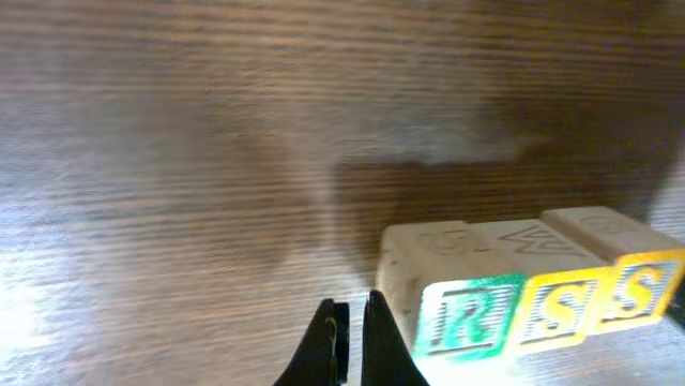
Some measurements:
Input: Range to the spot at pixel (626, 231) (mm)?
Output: 114 mm
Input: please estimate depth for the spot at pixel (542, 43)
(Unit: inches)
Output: 4 in
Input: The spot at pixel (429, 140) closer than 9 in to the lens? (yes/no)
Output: yes
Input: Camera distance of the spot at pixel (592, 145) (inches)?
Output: 5 in
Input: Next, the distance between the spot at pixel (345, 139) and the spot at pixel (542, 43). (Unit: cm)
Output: 7 cm
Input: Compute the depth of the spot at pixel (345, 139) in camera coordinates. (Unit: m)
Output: 0.10 m
